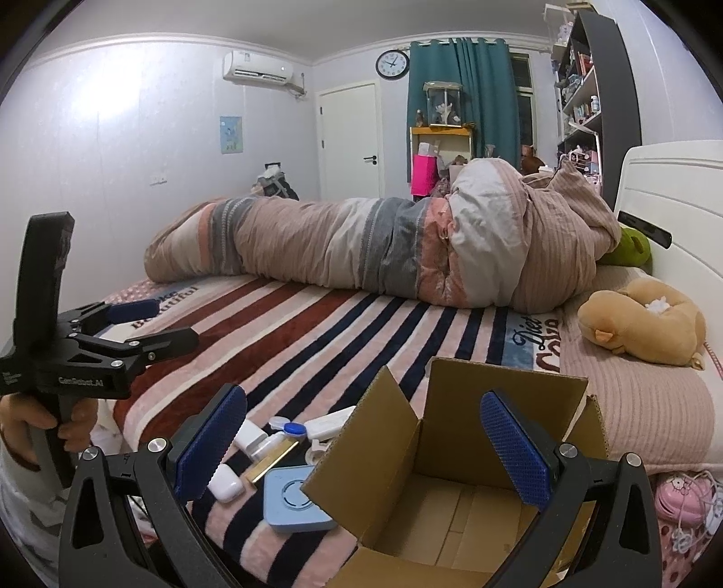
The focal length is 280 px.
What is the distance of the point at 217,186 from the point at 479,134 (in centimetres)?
260.4

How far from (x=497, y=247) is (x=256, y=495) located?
599mm

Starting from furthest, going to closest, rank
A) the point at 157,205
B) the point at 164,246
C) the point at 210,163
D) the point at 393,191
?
the point at 393,191, the point at 210,163, the point at 157,205, the point at 164,246

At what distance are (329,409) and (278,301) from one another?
411mm

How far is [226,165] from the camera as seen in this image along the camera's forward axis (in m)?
2.225

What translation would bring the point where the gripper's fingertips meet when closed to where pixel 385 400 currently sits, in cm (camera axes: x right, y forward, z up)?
(1.9, 8.7, -3.7)

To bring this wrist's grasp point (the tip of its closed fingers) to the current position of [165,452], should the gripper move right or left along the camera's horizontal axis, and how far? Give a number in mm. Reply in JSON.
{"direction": "left", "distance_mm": 63}

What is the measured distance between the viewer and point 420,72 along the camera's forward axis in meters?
2.115

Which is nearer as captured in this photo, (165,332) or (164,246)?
(165,332)

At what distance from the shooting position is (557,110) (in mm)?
1645

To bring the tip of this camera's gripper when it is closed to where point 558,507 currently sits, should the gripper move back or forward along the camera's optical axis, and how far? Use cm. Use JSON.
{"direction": "back", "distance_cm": 8.6}

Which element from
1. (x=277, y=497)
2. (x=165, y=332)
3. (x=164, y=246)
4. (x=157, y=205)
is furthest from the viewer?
(x=157, y=205)

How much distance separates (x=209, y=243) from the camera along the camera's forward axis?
81.1 centimetres

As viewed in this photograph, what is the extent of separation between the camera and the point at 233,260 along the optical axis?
33.72 inches

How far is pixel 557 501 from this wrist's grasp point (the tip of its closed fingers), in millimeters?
99

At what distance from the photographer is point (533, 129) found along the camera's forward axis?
1.972 meters

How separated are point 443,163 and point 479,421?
9.168 feet

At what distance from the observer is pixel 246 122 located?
2.229 m

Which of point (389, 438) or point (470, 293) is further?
point (470, 293)

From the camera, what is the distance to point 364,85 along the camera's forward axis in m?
2.544

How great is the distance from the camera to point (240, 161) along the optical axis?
7.693ft

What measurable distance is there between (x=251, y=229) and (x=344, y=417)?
63.7cm

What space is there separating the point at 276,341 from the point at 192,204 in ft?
7.267

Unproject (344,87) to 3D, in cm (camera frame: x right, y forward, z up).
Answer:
(-20.4, 265.5, 275.8)

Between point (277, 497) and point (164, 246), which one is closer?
point (277, 497)

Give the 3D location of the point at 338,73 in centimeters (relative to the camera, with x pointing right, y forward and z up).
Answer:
(-28.1, 257.6, 298.0)

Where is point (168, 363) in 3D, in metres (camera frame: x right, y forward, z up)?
(-0.411, 0.486, -0.117)
